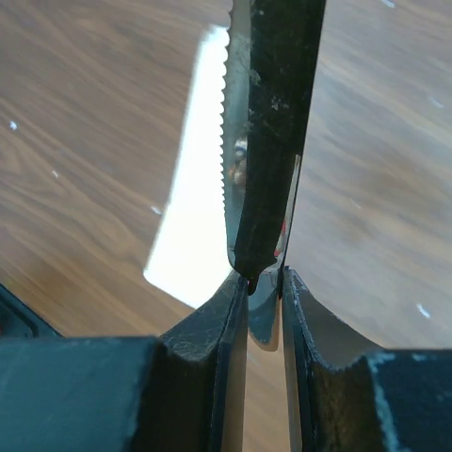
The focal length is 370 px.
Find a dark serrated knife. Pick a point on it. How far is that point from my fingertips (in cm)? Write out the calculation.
Where the fingertips would meet: pixel (265, 276), depth ≈ 14.9 cm
Dark serrated knife: pixel (275, 33), depth ≈ 7.2 cm
Ahead = object depth − fingertip depth = 7.2 − 14.9 = -7.7 cm
Right of the fingertips ≈ 0.3 cm
Down from the fingertips ≈ -5.7 cm
Total distance = √(ahead² + right² + down²) = √((-7.7)² + 0.3² + (-5.7)²) = 9.6 cm
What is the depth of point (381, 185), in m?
0.302
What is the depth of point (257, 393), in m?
0.381
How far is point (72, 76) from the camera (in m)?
0.404
